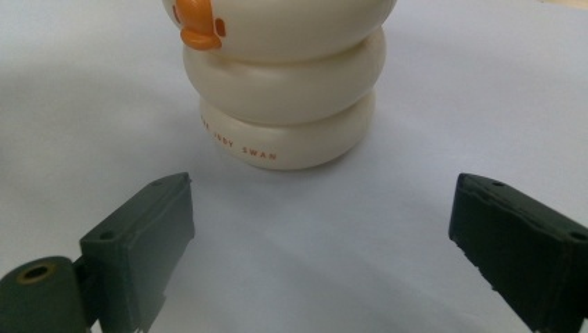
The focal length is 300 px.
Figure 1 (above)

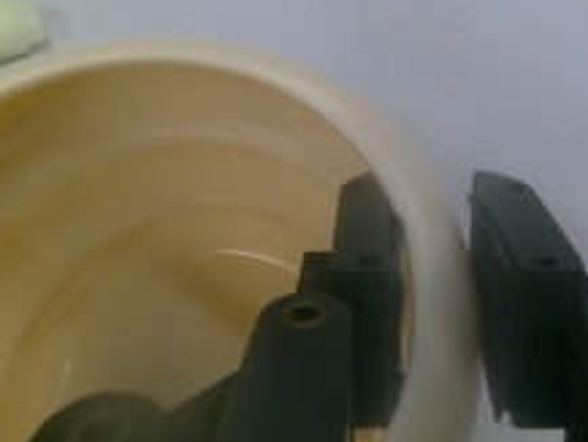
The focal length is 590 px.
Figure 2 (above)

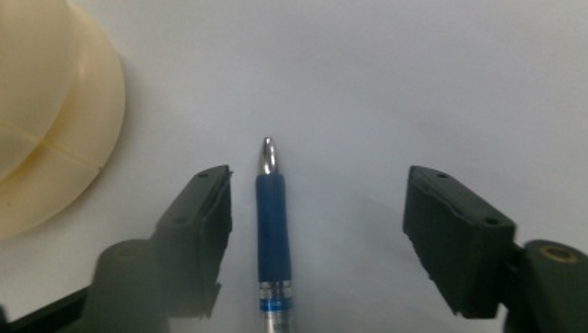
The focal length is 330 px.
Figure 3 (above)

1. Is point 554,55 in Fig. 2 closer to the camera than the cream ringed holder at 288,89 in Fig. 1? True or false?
False
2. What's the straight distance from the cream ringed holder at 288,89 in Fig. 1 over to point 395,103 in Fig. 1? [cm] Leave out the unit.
11.0
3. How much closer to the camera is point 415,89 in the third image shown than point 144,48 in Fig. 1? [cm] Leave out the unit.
12.0
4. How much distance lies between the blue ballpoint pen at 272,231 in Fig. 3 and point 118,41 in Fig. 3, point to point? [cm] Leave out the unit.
11.3
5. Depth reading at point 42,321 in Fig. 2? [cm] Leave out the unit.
16.4
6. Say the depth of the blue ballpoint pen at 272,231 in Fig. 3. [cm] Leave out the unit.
12.0
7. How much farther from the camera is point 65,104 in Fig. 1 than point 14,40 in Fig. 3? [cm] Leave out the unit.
13.3
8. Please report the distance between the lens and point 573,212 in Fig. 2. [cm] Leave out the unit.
19.4
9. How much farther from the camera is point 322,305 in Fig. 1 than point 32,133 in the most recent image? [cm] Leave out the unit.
3.1
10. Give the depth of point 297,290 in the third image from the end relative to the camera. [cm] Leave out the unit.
12.5
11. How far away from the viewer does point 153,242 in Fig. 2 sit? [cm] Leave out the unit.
17.6
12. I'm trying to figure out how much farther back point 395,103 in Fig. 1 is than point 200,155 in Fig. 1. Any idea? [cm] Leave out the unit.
2.8
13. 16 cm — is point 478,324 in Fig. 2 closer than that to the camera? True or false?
True
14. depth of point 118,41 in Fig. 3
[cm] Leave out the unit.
14.9
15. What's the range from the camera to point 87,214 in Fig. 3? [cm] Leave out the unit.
12.8
